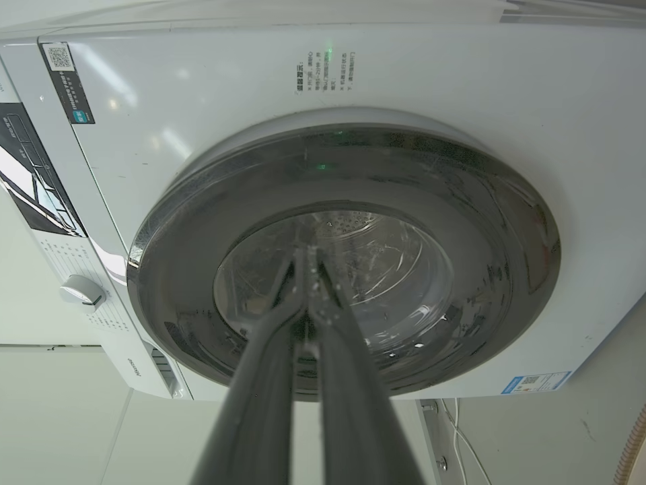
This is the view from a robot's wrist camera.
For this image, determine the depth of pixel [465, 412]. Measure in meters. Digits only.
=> 1.130
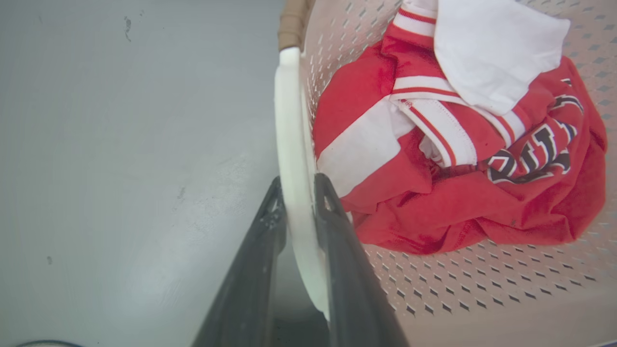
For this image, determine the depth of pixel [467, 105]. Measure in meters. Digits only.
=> 0.212
